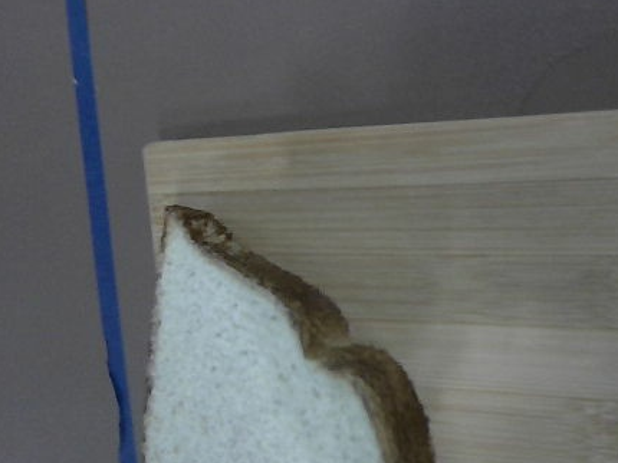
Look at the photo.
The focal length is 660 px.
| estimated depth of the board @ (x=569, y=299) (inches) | 7.9 |
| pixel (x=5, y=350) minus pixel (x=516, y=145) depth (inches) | 5.0 |
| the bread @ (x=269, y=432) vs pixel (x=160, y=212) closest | bread @ (x=269, y=432) |
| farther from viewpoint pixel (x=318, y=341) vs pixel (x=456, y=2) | pixel (x=456, y=2) |
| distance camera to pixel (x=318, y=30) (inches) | 9.3 |
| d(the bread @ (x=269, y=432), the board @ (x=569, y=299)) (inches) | 4.3 |
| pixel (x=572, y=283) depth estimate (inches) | 7.9 |
